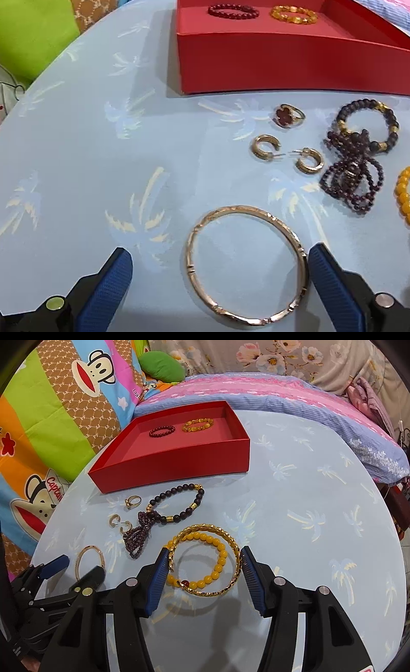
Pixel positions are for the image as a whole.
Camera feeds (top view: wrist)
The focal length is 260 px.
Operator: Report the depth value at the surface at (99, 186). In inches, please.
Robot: 5.7 in.
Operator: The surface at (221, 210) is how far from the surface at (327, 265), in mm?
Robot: 61 mm.
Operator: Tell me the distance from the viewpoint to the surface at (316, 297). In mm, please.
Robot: 103 mm.
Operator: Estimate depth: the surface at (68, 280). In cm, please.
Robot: 10.9 cm.
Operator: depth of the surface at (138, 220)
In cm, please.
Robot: 13.1 cm.
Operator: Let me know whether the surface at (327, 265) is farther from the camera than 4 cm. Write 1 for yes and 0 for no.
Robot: 1
